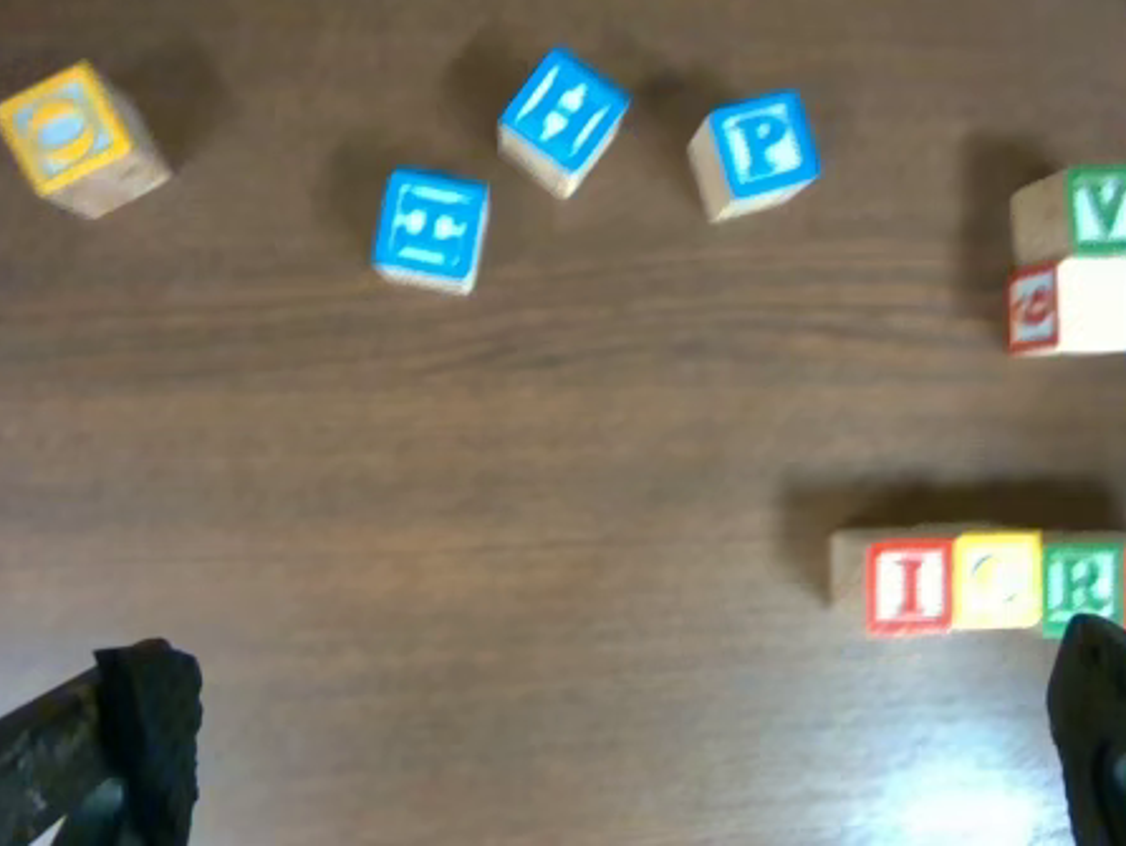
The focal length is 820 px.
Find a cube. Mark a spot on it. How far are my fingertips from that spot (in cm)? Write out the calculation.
Where the fingertips would meet: at (590, 683), depth: about 9.5 cm
Cube: at (74, 130), depth: about 24.5 cm
Ahead = object depth - fingertip depth = 24.5 - 9.5 = 15.0 cm
Right of the fingertips: about -15.7 cm
Down from the fingertips: about -11.3 cm
Distance = sqrt(ahead^2 + right^2 + down^2) = sqrt(15.0^2 + (-15.7)^2 + (-11.3)^2) = 24.5 cm
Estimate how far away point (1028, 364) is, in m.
0.307
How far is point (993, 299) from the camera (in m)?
0.307
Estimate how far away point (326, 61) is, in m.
0.284
